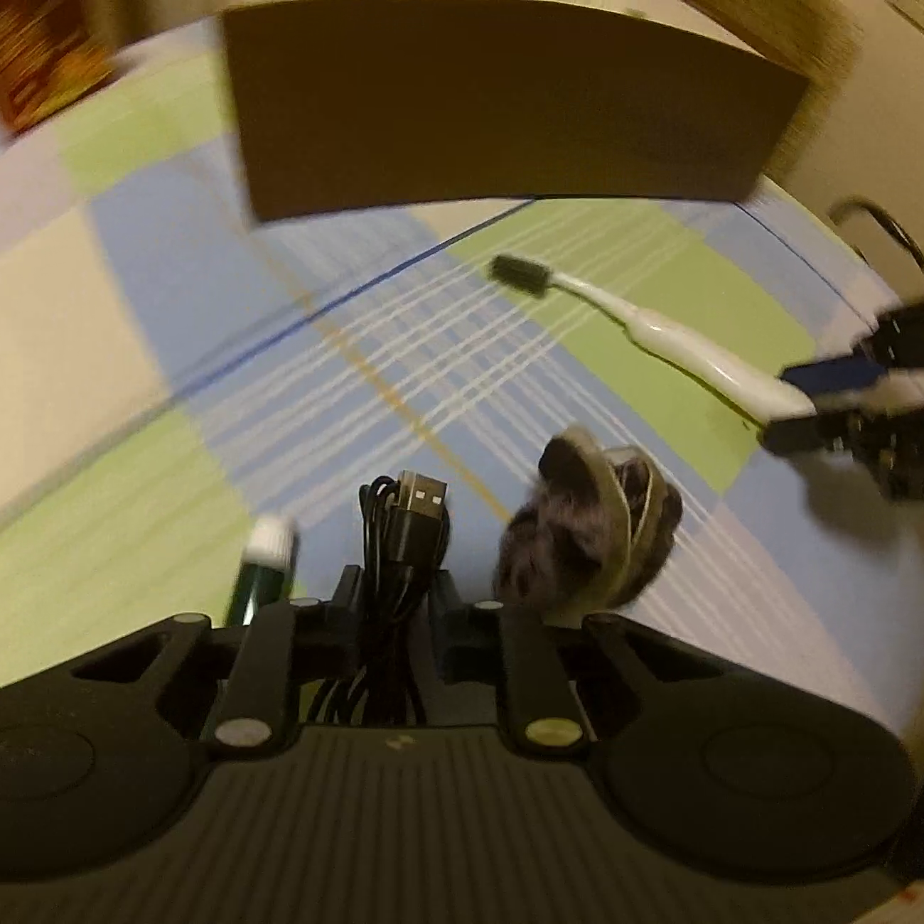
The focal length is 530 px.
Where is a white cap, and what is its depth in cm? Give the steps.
Location: (271, 539)
Edge pixels: (250, 535), (294, 547)
Size in the image = √((294 − 250)² + (547 − 535)²) = 46 px
Actual size ≈ 1.5 cm
Depth = focal length × actual size ÷ size in the image = 530 × 1.5 ÷ 46 = 17.3 cm
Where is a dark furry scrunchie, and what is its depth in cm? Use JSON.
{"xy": [593, 530], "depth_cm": 12.9}
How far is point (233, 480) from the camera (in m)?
0.188
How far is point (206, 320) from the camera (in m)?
0.218
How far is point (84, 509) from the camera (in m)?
0.178
